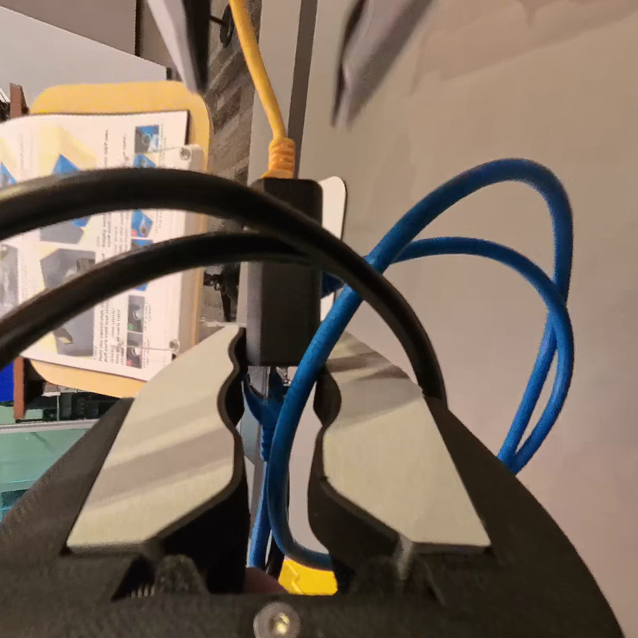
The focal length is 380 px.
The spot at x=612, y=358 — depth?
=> 238 millimetres
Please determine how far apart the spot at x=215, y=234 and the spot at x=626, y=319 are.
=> 253 millimetres
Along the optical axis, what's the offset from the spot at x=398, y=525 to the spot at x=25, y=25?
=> 3573 millimetres
